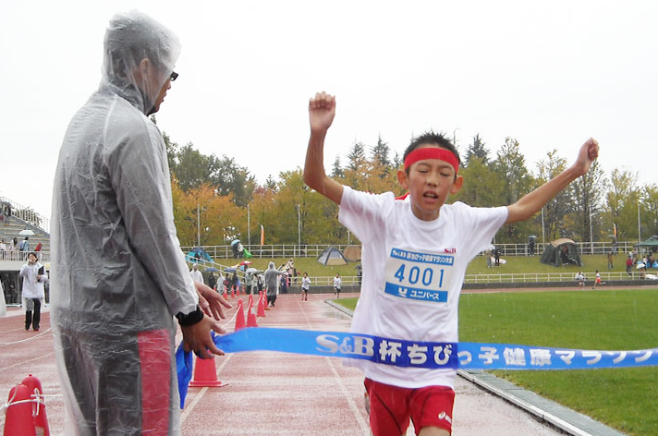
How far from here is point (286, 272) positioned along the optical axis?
53.5 metres

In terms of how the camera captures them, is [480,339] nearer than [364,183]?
Yes

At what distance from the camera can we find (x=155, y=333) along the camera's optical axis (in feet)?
9.99

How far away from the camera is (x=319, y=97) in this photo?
394 cm

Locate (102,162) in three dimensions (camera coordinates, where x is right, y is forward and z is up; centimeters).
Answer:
(-89, 308, 22)

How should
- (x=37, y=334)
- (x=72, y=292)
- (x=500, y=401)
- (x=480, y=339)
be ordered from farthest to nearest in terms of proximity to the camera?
(x=37, y=334), (x=480, y=339), (x=500, y=401), (x=72, y=292)

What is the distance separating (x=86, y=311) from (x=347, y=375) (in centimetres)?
898

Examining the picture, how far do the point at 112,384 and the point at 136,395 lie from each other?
102 mm

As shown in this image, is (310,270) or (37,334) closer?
(37,334)

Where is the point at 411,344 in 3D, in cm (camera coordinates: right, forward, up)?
(43, 408, -66)

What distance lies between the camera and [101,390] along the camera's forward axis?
302 cm

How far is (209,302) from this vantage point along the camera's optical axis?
361 cm

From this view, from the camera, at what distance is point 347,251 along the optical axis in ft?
238

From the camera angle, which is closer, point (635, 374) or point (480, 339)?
point (635, 374)

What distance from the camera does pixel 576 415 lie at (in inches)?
315

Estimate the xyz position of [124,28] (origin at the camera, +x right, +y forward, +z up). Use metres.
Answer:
(-0.87, 3.33, 0.81)

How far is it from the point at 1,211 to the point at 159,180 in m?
37.0

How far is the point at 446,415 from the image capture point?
3.98 metres

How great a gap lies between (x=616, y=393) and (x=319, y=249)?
6693cm

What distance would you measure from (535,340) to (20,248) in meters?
29.1

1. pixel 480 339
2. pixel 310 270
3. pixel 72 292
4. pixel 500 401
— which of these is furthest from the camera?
pixel 310 270

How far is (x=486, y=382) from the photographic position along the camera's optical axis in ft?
34.6

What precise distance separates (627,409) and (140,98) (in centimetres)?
668
